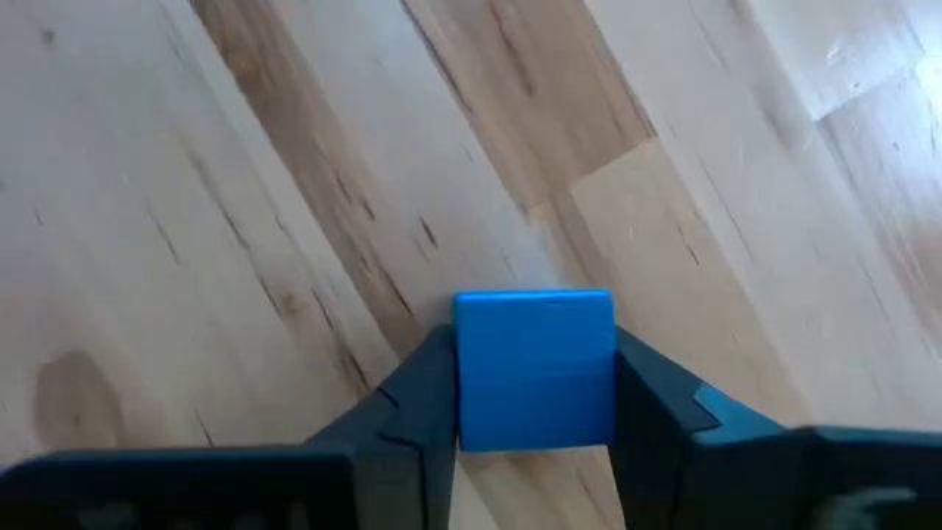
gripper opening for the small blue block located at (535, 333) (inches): 1.1
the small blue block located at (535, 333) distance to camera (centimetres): 9.1
